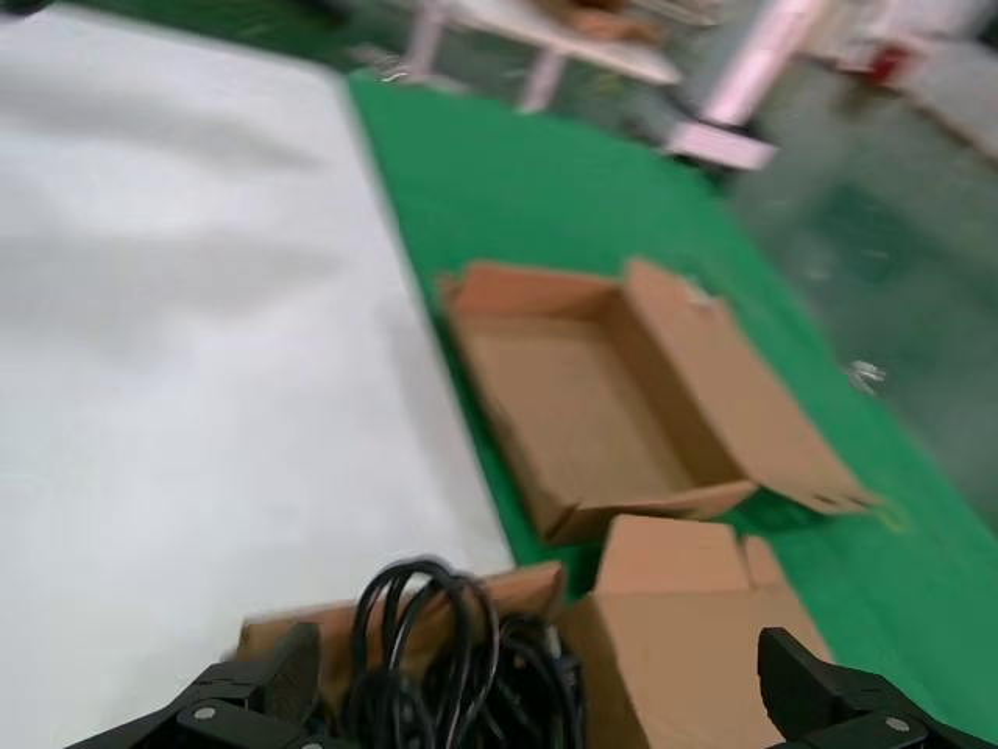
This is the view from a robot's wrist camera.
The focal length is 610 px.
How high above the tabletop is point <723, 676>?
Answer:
Approx. 3.3 centimeters
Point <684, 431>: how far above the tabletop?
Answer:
Approx. 2.4 centimeters
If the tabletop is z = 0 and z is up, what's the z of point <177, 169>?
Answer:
Approx. 0.0 centimeters
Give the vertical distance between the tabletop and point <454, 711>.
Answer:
Approx. 5.6 centimeters
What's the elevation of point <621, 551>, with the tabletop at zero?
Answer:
Approx. 5.5 centimeters
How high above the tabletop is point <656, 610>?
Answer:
Approx. 4.0 centimeters
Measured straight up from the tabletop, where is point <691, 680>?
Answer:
Approx. 3.8 centimeters
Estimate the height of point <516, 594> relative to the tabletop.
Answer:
Approx. 4.4 centimeters
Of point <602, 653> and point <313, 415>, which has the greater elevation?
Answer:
Point <602, 653>
